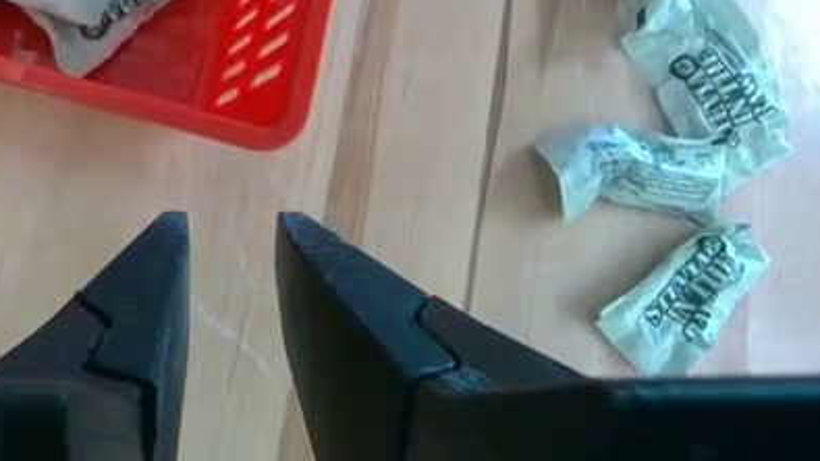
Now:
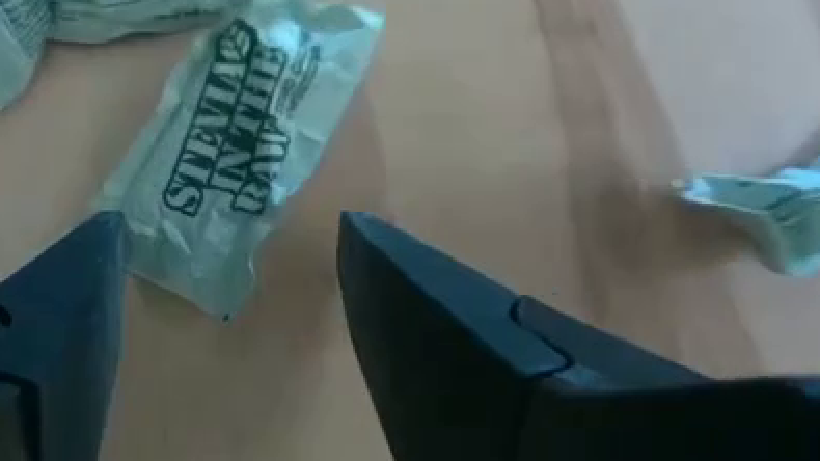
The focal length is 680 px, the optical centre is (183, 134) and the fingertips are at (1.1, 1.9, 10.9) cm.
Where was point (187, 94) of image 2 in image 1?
[671, 259]
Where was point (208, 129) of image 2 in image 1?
[678, 284]
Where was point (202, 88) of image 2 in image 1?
[686, 261]
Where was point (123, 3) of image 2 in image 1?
[656, 193]
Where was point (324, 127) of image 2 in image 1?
[728, 308]
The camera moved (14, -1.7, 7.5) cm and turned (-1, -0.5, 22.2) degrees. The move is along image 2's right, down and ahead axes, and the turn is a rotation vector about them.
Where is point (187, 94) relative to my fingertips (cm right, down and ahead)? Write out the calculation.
In image 1: (671, 259)
Lens distortion: small
Corrected for the turn = (671, 259) rotated by (1, 0.5, -22.2) degrees = (689, 52)
Disparity in x = 689 - 187 = 502 px
Pixels from centre = 689 - 183 = 506 px
Depth = (focal length · move right - pixels from centre · move ahead) / disparity = (680 · 14 - 506 · 7.5) / 502 = (9520 - 3795) / 502 = 5725 / 502 = 11.4 cm
Right of the camera = (x - centre x) · depth / focal length = (187 - 183) · 11.4 / 680 = 0.1 cm
Down from the camera = (y - centre y) · depth / focal length = (94 - 134) · 11.4 / 680 = -0.7 cm
Offset = (right, down, depth) - fingertips = (0.1, -0.7, 11.4) - (1.1, 1.9, 10.9) = (-1.0, -2.6, 0.5) cm
Is that point where the fingertips would close? no
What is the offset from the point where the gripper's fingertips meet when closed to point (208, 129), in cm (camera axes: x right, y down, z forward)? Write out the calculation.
In image 1: (678, 284)
Lens distortion: small
Corrected for the turn = (678, 284) rotated by (1, 0.5, -22.2) degrees = (704, 73)
Disparity in x = 704 - 208 = 496 px
Pixels from centre = 704 - 183 = 521 px
Depth = (focal length · move right - pixels from centre · move ahead) / disparity = (680 · 14 - 521 · 7.5) / 496 = (9520 - 3907.5) / 496 = 5612.5 / 496 = 11.3 cm
Right of the camera = (x - centre x) · depth / focal length = (208 - 183) · 11.3 / 680 = 0.4 cm
Down from the camera = (y - centre y) · depth / focal length = (129 - 134) · 11.3 / 680 = -0.1 cm
Offset = (right, down, depth) - fingertips = (0.4, -0.1, 11.3) - (1.1, 1.9, 10.9) = (-0.7, -2.0, 0.4) cm
Is that point where the fingertips would close? maybe
